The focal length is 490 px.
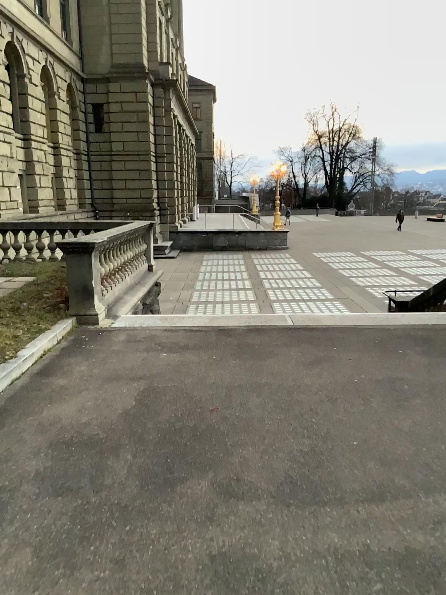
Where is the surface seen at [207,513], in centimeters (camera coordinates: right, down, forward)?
(-8, 113, 251)

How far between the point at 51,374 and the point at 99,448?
1500 mm

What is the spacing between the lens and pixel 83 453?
311cm

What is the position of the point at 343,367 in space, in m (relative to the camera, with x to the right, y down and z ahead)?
(1.15, 0.72, 4.66)

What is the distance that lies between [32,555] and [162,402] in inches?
69.0

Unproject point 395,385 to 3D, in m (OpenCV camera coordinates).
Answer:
(1.47, 0.80, 4.18)

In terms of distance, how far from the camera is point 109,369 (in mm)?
4578

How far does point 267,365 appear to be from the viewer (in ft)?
15.6

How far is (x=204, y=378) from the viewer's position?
4383mm

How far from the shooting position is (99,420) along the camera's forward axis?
356cm

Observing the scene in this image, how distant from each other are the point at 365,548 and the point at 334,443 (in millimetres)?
971

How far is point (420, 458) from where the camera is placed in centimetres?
304

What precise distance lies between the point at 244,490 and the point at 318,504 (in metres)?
0.40

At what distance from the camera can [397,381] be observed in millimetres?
4289

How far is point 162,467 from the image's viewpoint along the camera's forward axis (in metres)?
2.94

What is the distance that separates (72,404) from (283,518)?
2.01m

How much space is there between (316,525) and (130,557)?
2.97ft

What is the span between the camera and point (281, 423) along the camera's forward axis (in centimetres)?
353
